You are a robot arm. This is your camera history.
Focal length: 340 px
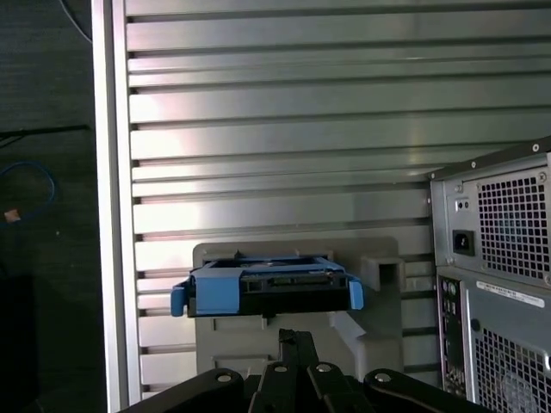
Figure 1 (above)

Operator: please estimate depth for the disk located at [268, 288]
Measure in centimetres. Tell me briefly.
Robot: Roughly 21.0 cm.
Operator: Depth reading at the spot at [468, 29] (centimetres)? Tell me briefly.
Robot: Maybe 38.0 cm.
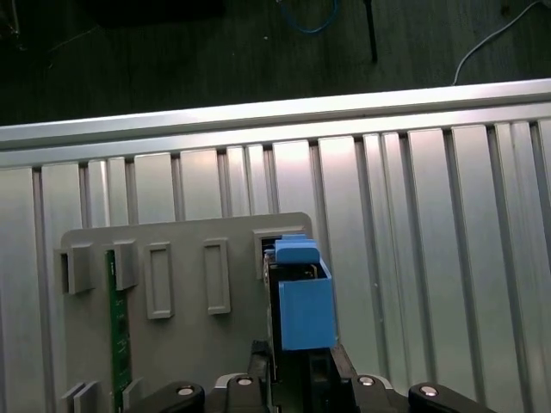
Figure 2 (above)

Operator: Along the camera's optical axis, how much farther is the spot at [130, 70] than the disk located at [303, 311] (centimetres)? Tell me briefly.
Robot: 100.1 cm more distance.
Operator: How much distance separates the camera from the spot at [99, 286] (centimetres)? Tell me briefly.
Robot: It's about 27.3 cm away.
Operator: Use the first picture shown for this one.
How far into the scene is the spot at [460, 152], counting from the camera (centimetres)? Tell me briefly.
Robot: Maybe 37.6 cm.
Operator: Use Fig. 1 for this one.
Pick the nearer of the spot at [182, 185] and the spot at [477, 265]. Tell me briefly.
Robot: Should be the spot at [477, 265].
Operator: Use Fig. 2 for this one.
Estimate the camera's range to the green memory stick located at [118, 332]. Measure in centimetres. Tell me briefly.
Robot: Maybe 25.5 cm.
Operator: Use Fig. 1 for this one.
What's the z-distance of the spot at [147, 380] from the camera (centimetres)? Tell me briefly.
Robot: The depth is 35.6 cm.
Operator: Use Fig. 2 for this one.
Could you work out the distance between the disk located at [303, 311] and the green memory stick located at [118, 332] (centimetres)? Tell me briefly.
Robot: Around 19.0 cm, point to point.
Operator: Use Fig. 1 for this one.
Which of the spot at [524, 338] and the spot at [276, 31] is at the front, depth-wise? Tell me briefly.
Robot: The spot at [524, 338], it seems.
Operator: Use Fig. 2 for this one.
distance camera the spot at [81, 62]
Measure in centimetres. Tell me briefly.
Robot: Roughly 112.3 cm.
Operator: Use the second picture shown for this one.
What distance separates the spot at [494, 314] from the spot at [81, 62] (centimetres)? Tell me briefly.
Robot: Roughly 131.6 cm.
